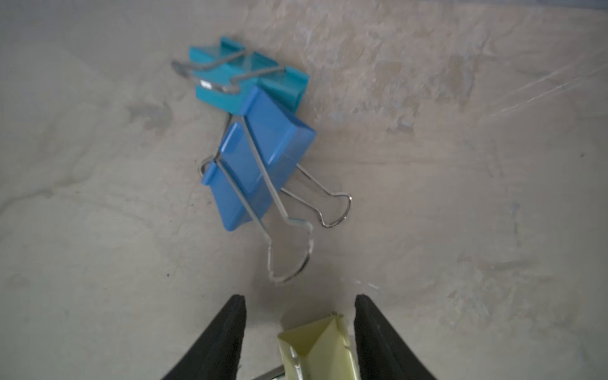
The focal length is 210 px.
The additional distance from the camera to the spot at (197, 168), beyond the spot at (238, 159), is 23 millimeters.
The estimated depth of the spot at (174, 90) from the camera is 119 millimeters.
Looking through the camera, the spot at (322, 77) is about 126 millimeters away.
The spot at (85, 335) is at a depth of 103 millimeters.
